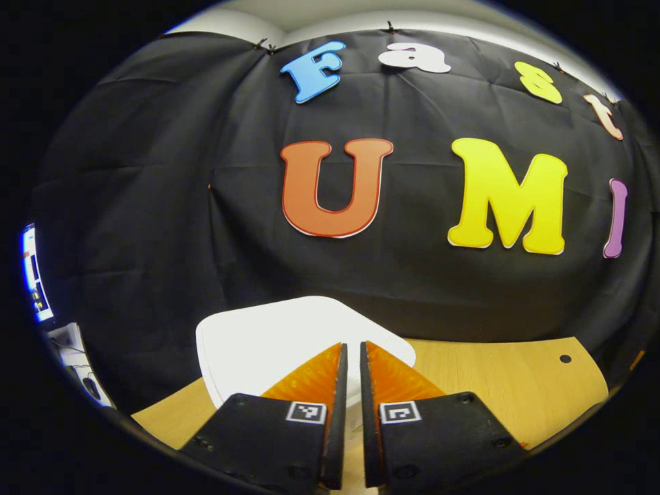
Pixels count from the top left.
Question: what is distance of the surface at (x=372, y=124) to the camera
Answer: 18.4 in

Question: Let me know whether the surface at (x=483, y=292) is farther from the camera than 30 in. Yes or no?
Answer: no

Question: What's the distance to the surface at (x=414, y=111) from the camera position?
Answer: 16.7 in

Question: Does the surface at (x=237, y=278) lie farther from the camera than the surface at (x=466, y=377)? Yes or no?
Answer: yes

Question: Please estimate how far the surface at (x=414, y=111) lies from the surface at (x=372, y=124).
Answer: 4.6 in

